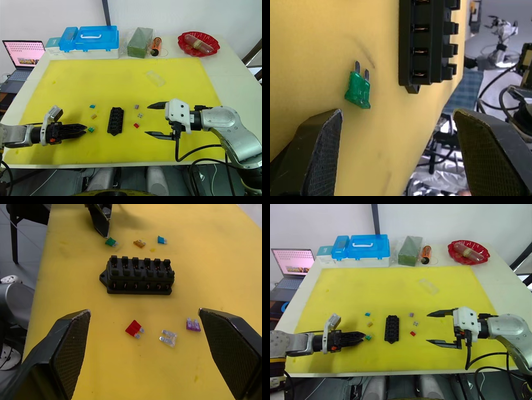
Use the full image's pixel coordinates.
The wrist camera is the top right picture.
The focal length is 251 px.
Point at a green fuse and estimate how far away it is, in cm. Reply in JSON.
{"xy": [359, 89], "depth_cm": 11.8}
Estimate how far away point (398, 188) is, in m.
0.191
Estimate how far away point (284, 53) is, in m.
0.078
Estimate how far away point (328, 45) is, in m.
0.098
